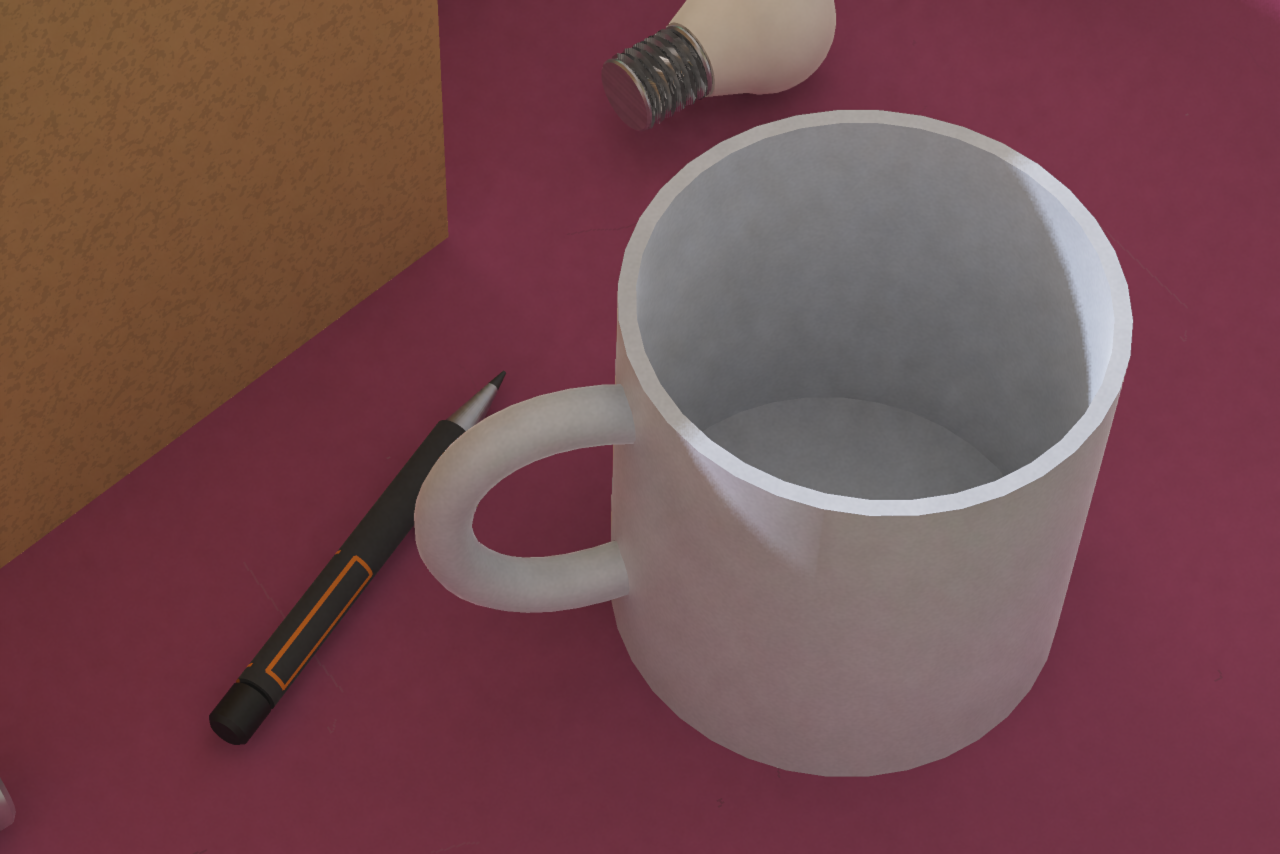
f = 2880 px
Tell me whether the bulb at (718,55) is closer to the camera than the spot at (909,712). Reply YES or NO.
NO
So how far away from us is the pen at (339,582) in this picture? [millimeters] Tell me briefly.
Close to 528 millimetres.
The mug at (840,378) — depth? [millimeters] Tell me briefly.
Its depth is about 556 millimetres.
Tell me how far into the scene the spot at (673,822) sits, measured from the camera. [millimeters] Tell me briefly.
The camera is 511 millimetres from the spot at (673,822).
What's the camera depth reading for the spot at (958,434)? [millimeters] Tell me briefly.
I'd say 556 millimetres.
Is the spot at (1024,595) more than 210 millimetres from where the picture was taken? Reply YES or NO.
YES
